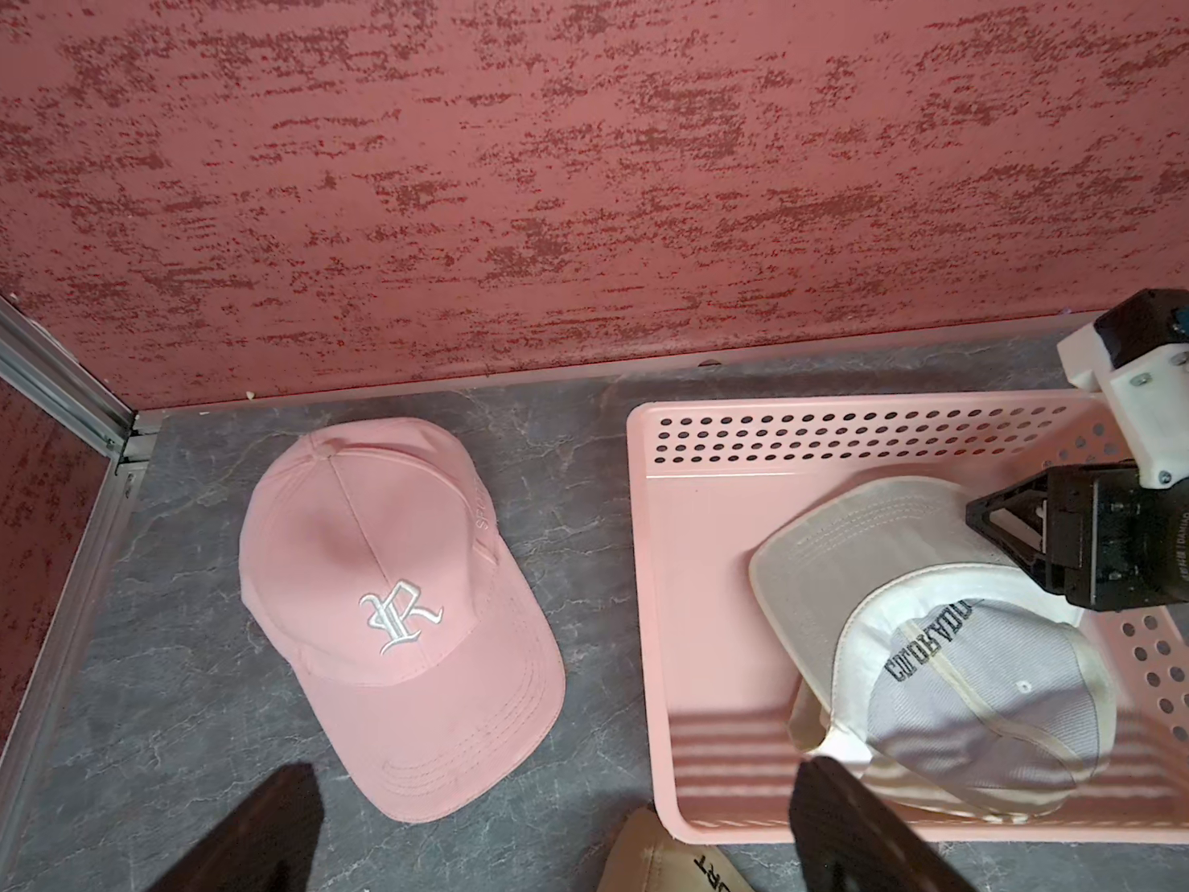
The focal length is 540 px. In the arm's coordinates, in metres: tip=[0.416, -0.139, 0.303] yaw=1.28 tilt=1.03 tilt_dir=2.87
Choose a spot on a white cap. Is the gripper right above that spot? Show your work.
White cap: at (950, 665)
Spot straight below the gripper: (576, 827)
Offset right in the image: about 0.255 m
Offset up in the image: about 0.085 m
Image right, in the arm's axes = (cos(yaw), sin(yaw)) = (cos(1.28), sin(1.28)) = (0.287, 0.958)
Image up, in the arm's axes = (-sin(yaw), cos(yaw)) = (-0.958, 0.287)
Move = offset right * image right + offset up * image up = 0.255 * (0.287, 0.958) + 0.085 * (-0.958, 0.287) = (-0.008, 0.269) m
New position = tip + move = (0.416, -0.139) + (-0.008, 0.269) = (0.408, 0.130) m
Length of the move = sqrt((-0.008)^2 + 0.269^2) = 0.269 m
Lined up (within 0.02 m)? 0.269 >= 0.02, so no
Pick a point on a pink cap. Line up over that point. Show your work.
Pink cap: at (387, 594)
Spot straight below the gripper: (576, 827)
Offset right in the image: about -0.110 m
Offset up in the image: about 0.111 m
Image right, in the arm's axes = (cos(yaw), sin(yaw)) = (cos(1.28), sin(1.28)) = (0.287, 0.958)
Image up, in the arm's axes = (-sin(yaw), cos(yaw)) = (-0.958, 0.287)
Move = offset right * image right + offset up * image up = -0.110 * (0.287, 0.958) + 0.111 * (-0.958, 0.287) = (-0.138, -0.074) m
New position = tip + move = (0.416, -0.139) + (-0.138, -0.074) = (0.278, -0.213) m
Length of the move = sqrt((-0.138)^2 + (-0.074)^2) = 0.157 m
Already lined up (within 0.02 m)? 0.157 >= 0.02, so no
